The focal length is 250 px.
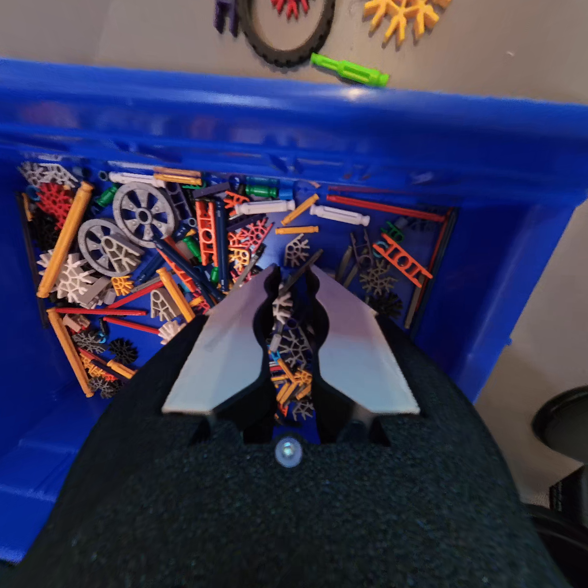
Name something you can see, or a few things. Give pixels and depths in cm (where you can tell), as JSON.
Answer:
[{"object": "white snowflake connector", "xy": [281, 305]}, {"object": "blue bin", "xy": [286, 108], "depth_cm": 4.3}]

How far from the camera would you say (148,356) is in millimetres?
200

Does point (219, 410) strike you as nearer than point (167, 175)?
Yes

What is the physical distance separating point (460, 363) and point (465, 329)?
0.017m

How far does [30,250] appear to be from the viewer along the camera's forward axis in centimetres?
16.2

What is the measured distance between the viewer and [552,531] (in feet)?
0.408

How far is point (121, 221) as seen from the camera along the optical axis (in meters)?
0.153

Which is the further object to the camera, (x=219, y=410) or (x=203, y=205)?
(x=203, y=205)

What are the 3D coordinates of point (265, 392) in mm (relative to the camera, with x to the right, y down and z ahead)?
(-8, 29, 72)

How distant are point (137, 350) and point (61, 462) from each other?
0.275 feet

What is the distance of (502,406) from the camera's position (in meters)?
0.183

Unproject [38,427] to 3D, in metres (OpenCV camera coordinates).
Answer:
(-0.195, 0.102, 0.188)

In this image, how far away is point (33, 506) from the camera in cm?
14.9

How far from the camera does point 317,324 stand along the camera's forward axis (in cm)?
10.6

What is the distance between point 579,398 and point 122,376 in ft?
1.093

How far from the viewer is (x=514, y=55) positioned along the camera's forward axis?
11.2cm

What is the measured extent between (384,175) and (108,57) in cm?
16.1

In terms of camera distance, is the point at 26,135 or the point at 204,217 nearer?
the point at 26,135
